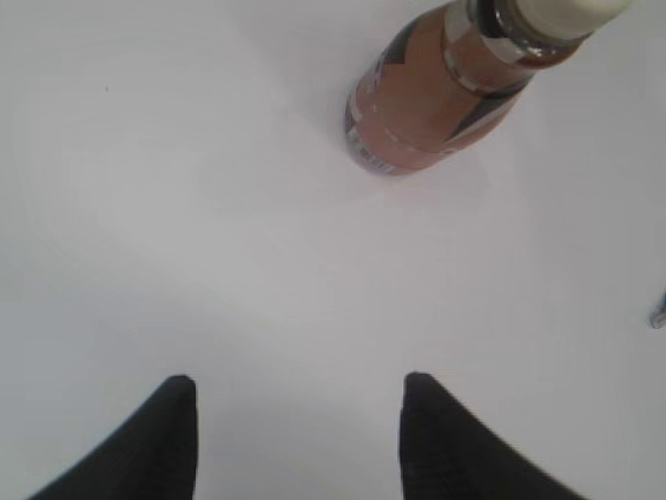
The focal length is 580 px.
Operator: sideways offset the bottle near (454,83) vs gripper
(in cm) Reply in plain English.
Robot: The side-to-side move that centers the gripper on the bottle near (454,83) is 5.6cm to the right.
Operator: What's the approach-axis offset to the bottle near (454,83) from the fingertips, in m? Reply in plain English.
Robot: The remaining forward travel before the fingers are even with the bottle near (454,83) is 0.115m.
